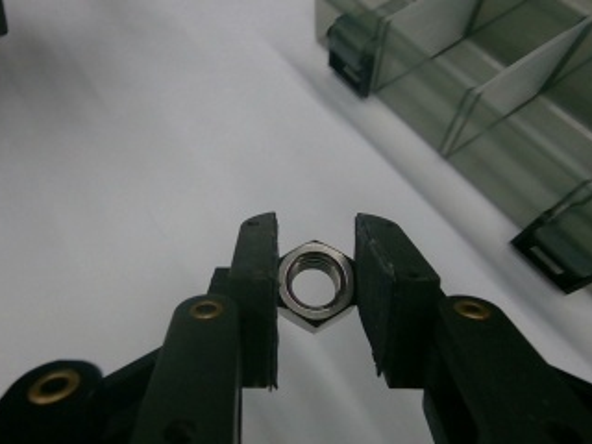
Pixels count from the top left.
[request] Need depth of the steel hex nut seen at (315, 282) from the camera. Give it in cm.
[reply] 16.0 cm.
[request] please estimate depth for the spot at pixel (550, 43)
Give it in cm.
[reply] 15.5 cm.
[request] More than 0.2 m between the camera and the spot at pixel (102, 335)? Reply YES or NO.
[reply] NO.
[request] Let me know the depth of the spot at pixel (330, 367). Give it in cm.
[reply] 14.7 cm.
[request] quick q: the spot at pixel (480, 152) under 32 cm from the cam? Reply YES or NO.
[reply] YES.
